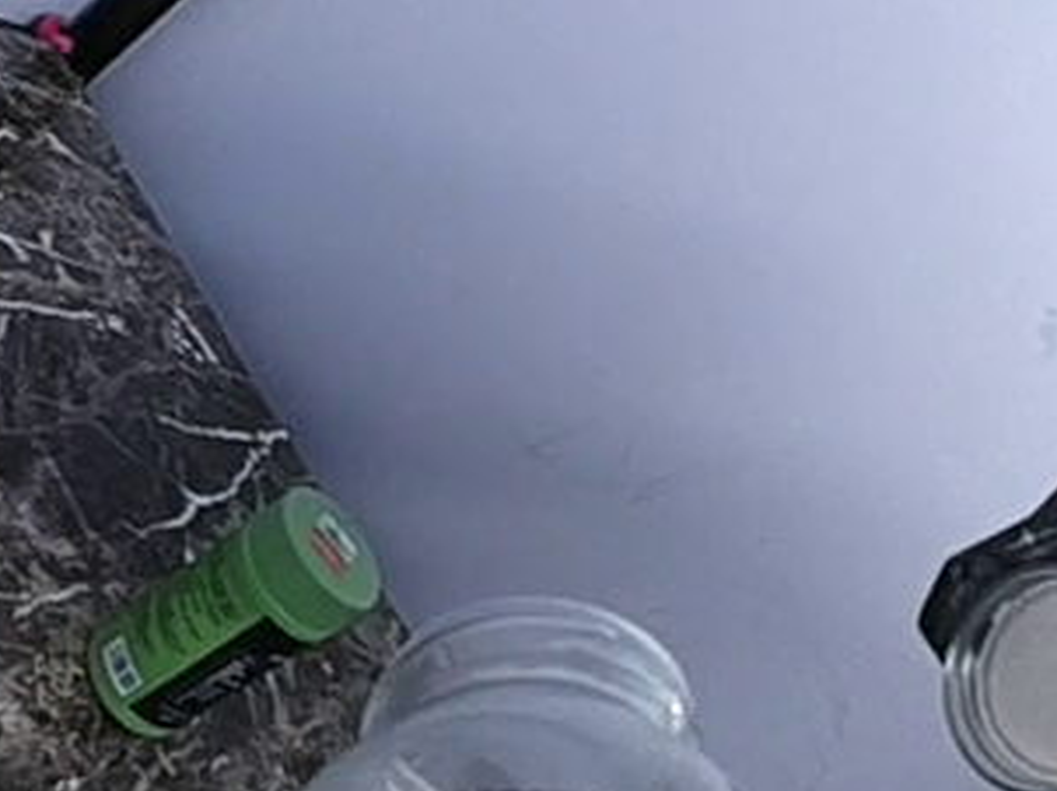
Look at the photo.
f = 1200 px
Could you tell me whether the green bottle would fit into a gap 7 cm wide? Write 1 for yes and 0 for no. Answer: 1
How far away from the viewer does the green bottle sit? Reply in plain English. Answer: The green bottle lies at roughly 39.4 cm from the camera.
